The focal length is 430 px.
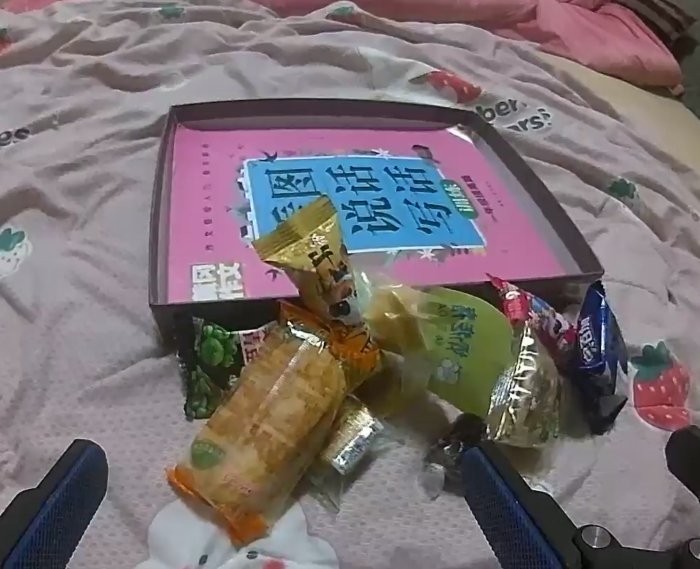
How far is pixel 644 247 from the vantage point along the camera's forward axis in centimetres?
34.9

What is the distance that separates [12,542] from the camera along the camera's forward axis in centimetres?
4.9

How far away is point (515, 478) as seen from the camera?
0.299ft

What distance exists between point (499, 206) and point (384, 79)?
223mm

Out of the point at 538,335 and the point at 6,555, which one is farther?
the point at 538,335

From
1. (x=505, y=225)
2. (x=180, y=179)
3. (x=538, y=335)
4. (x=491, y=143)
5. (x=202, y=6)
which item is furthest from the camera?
(x=202, y=6)

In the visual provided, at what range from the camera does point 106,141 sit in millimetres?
320

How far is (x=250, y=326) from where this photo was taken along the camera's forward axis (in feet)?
0.667

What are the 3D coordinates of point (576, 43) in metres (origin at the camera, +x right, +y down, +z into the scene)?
(0.617, -0.638, 0.894)

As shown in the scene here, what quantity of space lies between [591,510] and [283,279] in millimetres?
228

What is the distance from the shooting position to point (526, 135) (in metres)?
0.425

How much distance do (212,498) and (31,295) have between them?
17.0 cm

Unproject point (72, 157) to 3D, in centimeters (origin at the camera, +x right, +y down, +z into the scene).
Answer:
(-22.1, -11.0, 28.8)

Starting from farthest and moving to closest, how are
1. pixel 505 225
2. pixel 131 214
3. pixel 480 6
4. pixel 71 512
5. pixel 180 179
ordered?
pixel 480 6 > pixel 505 225 > pixel 180 179 > pixel 131 214 > pixel 71 512

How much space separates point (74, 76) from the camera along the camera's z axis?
361 millimetres

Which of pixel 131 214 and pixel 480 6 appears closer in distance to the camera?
pixel 131 214

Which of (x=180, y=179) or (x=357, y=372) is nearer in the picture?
(x=357, y=372)

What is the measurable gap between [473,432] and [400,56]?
47.9cm

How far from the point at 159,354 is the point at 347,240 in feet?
0.470

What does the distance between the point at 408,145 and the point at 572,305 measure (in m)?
0.206

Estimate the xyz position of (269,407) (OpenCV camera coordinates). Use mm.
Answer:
(-32, 49, 166)

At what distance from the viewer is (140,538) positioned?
14.6 cm

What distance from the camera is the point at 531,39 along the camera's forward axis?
2.847ft
